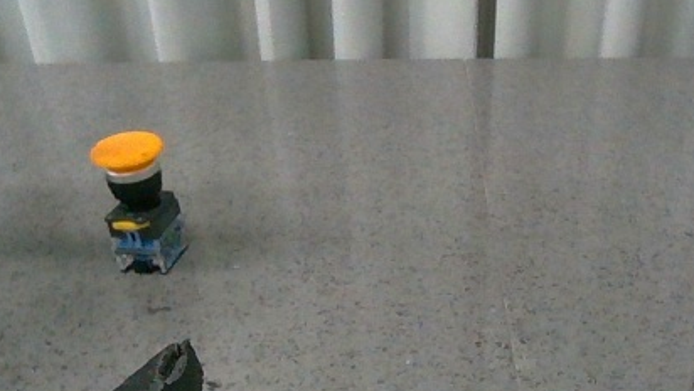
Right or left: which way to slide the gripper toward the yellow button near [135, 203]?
Left, as far as I can tell.
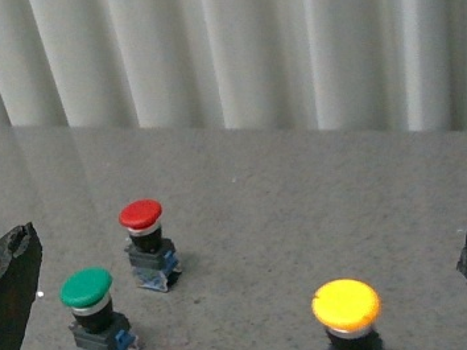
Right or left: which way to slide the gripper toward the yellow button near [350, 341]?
Right, as far as I can tell.
